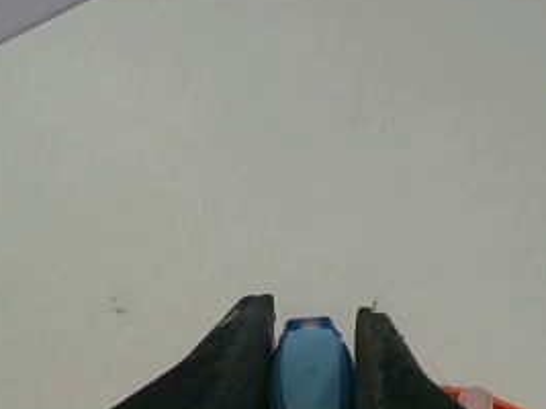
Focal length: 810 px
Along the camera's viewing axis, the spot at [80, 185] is 38.1 centimeters out.
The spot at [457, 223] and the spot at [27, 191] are 21.7 centimeters apart.
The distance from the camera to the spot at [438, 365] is 37.3 centimeters.
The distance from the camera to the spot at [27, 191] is 37.3 centimeters.
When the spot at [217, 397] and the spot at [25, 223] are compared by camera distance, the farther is the spot at [25, 223].
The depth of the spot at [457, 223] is 42.8 centimeters.
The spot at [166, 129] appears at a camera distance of 41.4 centimeters.
